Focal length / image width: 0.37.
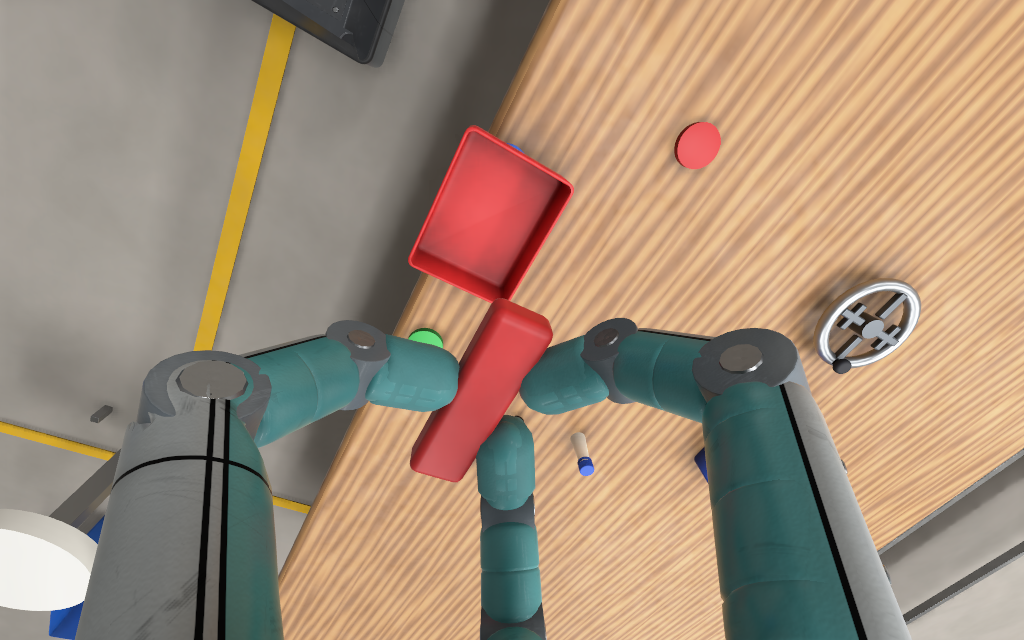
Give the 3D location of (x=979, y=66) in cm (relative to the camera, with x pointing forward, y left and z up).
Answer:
(40.0, -46.0, 25.0)

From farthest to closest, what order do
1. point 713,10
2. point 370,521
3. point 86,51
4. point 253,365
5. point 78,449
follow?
point 78,449
point 86,51
point 370,521
point 713,10
point 253,365

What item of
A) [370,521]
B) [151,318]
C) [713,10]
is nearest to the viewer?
[713,10]

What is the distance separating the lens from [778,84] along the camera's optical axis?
39.6 centimetres

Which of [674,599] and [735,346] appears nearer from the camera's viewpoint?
[735,346]

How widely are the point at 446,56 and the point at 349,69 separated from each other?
0.242 metres

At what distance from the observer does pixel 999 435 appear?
65.0 cm

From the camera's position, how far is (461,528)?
0.672m

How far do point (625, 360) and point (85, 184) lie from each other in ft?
5.171

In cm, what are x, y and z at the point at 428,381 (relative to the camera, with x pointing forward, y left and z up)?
(10.4, 2.1, -1.6)

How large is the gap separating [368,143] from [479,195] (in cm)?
83.0

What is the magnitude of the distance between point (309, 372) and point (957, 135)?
0.652 meters

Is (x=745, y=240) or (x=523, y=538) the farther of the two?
(x=745, y=240)

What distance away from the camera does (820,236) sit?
0.472m

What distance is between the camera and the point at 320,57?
0.989 m

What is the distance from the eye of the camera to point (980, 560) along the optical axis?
2.232 metres

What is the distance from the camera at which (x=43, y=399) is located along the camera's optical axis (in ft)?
4.542

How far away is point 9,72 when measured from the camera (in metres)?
0.964

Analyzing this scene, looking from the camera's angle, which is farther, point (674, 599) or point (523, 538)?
point (674, 599)

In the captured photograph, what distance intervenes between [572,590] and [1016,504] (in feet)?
8.917

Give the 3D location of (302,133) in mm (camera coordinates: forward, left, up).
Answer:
(1063, 548, 488)

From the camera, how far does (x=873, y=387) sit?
586 mm

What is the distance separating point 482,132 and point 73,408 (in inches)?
74.58
